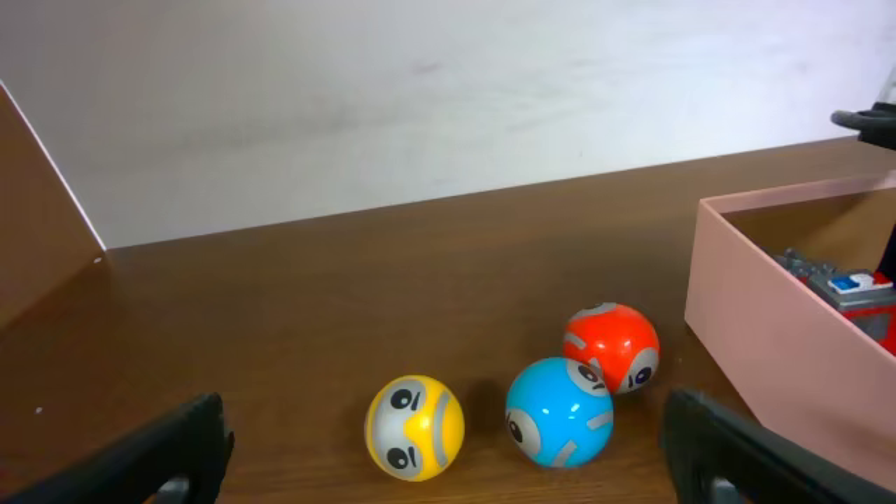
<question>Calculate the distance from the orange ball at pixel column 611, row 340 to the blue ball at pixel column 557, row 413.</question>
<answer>around 6.4 cm</answer>
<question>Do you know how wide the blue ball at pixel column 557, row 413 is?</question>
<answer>around 5.6 cm</answer>
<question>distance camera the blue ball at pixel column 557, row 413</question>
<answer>around 23.3 cm</answer>
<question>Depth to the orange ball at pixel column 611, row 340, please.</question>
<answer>around 27.2 cm</answer>
